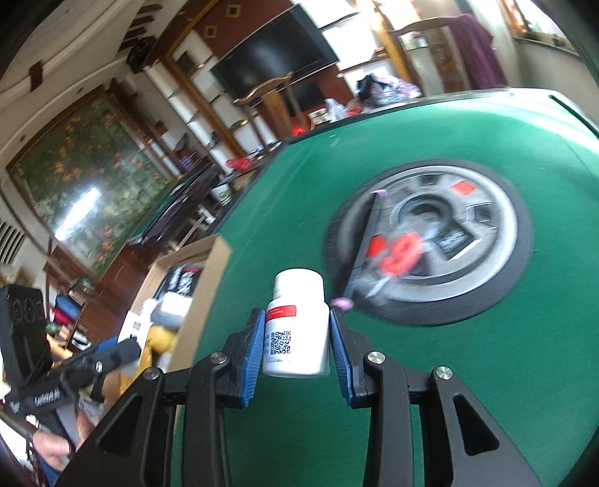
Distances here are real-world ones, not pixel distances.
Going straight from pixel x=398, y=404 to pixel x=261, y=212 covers 39.5 centimeters.
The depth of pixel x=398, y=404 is 5.1 centimeters.
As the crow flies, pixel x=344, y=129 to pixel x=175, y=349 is 57.8 centimeters.
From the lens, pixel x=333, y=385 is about 15.1 centimeters away.
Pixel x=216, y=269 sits 32.4 centimeters from the camera.
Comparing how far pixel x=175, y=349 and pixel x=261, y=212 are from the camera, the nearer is pixel x=175, y=349.
